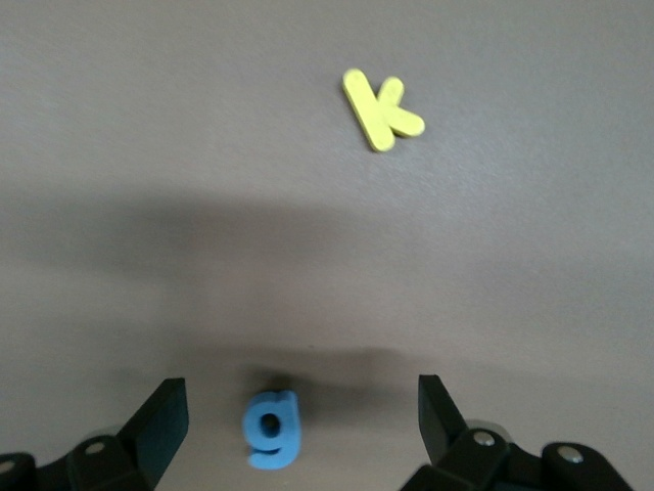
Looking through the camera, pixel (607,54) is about 6.4 in away.
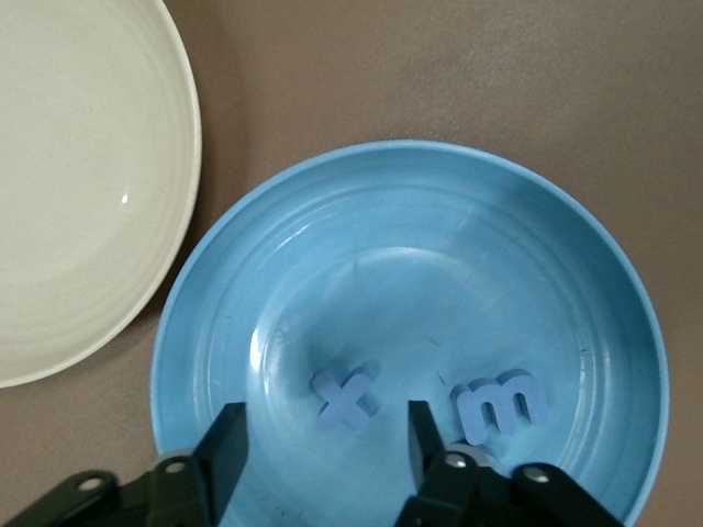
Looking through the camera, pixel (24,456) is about 7.9 in away.
